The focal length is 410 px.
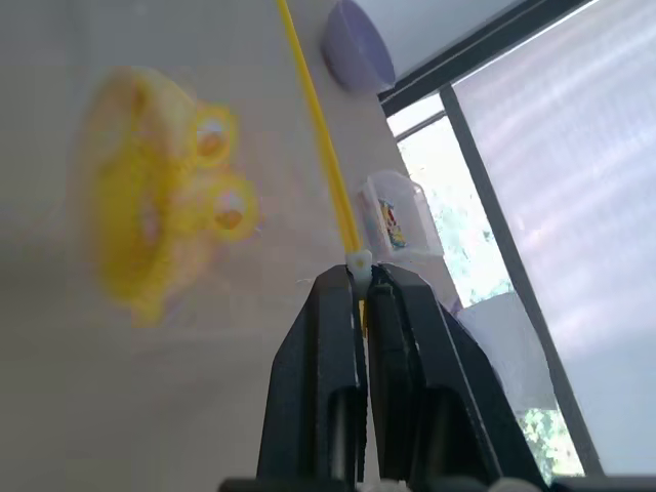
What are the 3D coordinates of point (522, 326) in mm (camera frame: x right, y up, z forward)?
(192, -76, 390)

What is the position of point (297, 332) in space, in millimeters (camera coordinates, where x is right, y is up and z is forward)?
(-5, -15, 71)

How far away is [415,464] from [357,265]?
0.136 feet

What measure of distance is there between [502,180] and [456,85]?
0.766 feet

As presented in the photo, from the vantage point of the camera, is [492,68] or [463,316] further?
[492,68]

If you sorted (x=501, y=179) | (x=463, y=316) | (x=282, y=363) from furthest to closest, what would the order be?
(x=501, y=179), (x=463, y=316), (x=282, y=363)

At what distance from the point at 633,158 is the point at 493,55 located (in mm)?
337

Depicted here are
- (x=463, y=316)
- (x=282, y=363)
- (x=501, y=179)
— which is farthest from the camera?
(x=501, y=179)

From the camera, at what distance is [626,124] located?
2.412ft

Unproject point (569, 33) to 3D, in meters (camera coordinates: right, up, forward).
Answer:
(0.481, 0.422, 0.780)

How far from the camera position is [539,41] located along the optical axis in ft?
2.63

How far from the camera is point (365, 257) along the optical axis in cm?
9.2

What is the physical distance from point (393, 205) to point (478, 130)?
0.45 meters

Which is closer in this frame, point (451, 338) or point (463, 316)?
point (451, 338)

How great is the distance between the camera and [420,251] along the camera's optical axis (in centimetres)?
48.9

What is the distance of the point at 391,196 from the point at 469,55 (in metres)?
0.53

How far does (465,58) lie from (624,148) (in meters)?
0.35

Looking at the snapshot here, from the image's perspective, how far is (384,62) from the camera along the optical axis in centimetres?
59.3

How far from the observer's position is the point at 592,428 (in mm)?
665

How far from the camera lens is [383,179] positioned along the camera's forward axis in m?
0.49

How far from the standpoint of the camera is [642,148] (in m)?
0.72

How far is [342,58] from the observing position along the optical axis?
1.704ft

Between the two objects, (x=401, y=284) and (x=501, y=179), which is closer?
(x=401, y=284)
